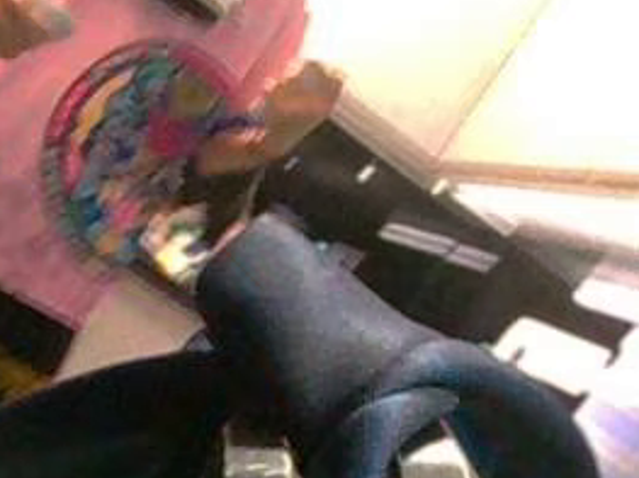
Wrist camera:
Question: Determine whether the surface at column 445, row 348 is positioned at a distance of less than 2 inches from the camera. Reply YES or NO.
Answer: NO

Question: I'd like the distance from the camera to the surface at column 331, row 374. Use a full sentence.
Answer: The camera sees the surface at column 331, row 374 at a depth of 3.6 inches.

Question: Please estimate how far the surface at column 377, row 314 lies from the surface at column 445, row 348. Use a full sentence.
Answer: The 3D distance between the surface at column 377, row 314 and the surface at column 445, row 348 comes to 0.5 inches.

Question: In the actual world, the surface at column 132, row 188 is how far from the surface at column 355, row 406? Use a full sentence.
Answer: The segment joining the surface at column 132, row 188 and the surface at column 355, row 406 has a length of 46.9 inches.

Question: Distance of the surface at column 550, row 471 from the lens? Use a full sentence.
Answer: In this image, the depth of the surface at column 550, row 471 is roughly 4.0 inches.

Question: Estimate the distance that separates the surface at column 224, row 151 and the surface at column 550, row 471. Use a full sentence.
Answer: The distance of the surface at column 224, row 151 from the surface at column 550, row 471 is about 46.8 inches.

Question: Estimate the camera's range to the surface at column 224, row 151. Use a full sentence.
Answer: The range from the camera to the surface at column 224, row 151 is 50.1 inches.

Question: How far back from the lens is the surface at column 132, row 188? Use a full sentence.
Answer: By my estimate, the surface at column 132, row 188 is 49.2 inches from the camera.

